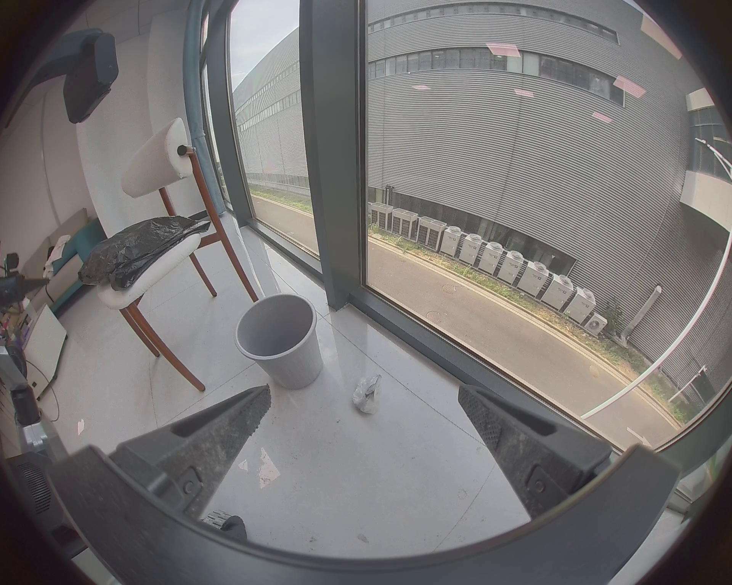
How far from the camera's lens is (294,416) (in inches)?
20.04

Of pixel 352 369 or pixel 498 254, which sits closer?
pixel 498 254

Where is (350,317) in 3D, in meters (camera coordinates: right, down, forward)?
(-0.061, 0.101, 0.806)

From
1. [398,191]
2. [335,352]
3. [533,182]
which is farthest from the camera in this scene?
[335,352]

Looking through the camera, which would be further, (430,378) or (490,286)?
(430,378)

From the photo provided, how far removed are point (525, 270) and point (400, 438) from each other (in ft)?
1.778

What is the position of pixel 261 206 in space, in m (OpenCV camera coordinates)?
(-0.820, -0.677, 1.380)

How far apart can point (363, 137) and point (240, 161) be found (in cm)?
143.6

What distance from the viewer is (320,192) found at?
52.0 cm

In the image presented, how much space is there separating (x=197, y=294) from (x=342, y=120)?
3.675ft

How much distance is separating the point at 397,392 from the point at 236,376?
0.553 meters

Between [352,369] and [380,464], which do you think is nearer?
[380,464]

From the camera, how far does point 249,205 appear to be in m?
1.552

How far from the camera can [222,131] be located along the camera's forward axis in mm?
1061

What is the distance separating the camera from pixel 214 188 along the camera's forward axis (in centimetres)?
171.1

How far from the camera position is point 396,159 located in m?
0.484

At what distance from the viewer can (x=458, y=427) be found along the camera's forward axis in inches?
18.71

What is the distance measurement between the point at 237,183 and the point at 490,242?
6.190 feet

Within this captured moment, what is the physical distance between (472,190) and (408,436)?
2.153 ft

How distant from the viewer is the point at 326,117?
39.9 cm

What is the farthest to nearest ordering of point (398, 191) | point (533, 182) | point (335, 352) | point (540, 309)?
1. point (335, 352)
2. point (398, 191)
3. point (540, 309)
4. point (533, 182)

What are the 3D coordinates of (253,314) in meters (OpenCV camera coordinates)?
(-0.326, 0.063, 0.530)

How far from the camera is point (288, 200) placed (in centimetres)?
101.7
